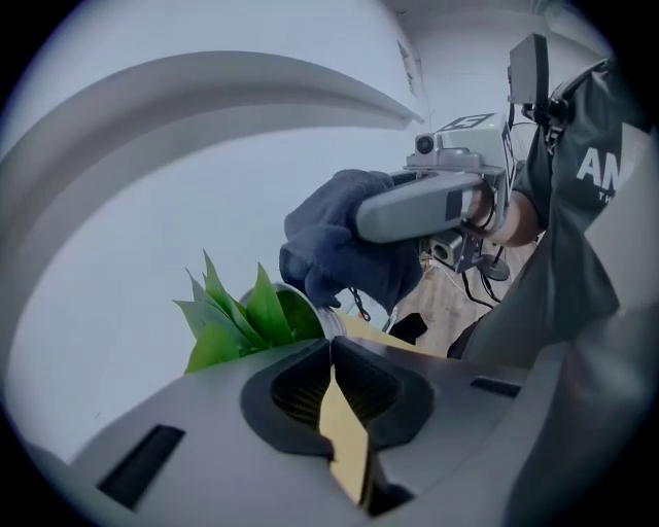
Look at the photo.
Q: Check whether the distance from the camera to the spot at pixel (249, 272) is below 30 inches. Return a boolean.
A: True
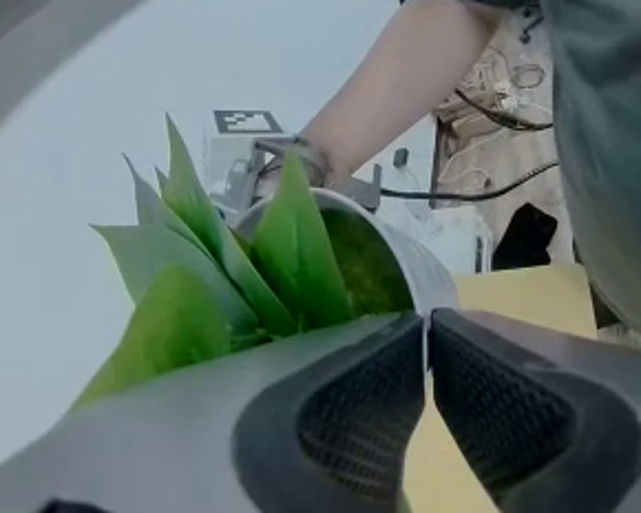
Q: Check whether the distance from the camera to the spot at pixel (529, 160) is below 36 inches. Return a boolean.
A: False
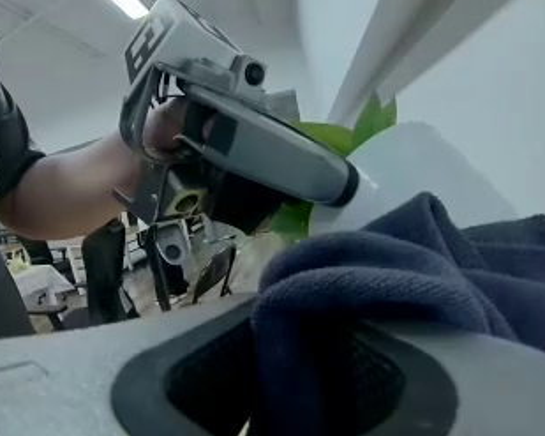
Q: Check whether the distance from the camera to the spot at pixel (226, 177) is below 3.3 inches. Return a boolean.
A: False
